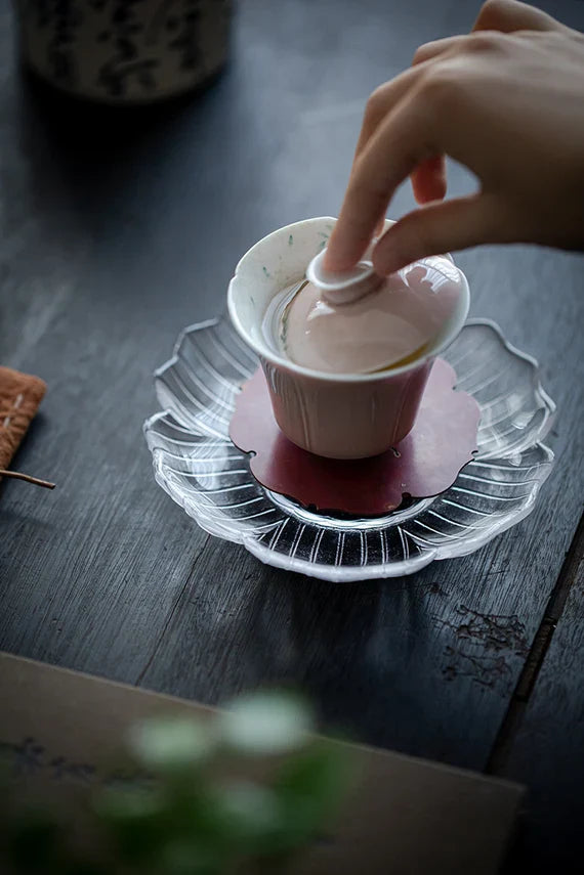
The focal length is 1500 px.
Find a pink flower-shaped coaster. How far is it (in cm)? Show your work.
Position in the image: (365, 475)
Edge pixels: (240, 448), (475, 446)
Size in the image = √((475 − 240)² + (448 − 446)²) = 235 px
Physical size ≈ 9.7 cm
Distance from the camera = focal length × physical size / size in the image = 1500 × 9.7 / 235 = 61.9 cm
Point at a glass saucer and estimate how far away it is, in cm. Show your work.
Position in the image: (347, 538)
Edge pixels: (154, 455), (550, 468)
Size in the image = √((550 − 154)² + (468 − 455)²) = 396 px
Physical size ≈ 16.7 cm
Distance from the camera = focal length × physical size / size in the image = 1500 × 16.7 / 396 = 63.3 cm
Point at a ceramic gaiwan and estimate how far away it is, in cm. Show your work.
Position in the image: (342, 339)
Edge pixels: (246, 253), (418, 406)
Size in the image = √((418 − 246)² + (406 − 253)²) = 230 px
Physical size ≈ 8.8 cm
Distance from the camera = focal length × physical size / size in the image = 1500 × 8.8 / 230 = 57.4 cm
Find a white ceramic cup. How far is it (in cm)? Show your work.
Position in the image: (320, 393)
Edge pixels: (256, 244), (393, 444)
Size in the image = √((393 − 256)² + (444 − 244)²) = 242 px
Physical size ≈ 9.5 cm
Distance from the camera = focal length × physical size / size in the image = 1500 × 9.5 / 242 = 58.9 cm
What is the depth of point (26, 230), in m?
0.773
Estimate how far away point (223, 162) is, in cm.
81.4
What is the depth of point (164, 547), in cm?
62.5
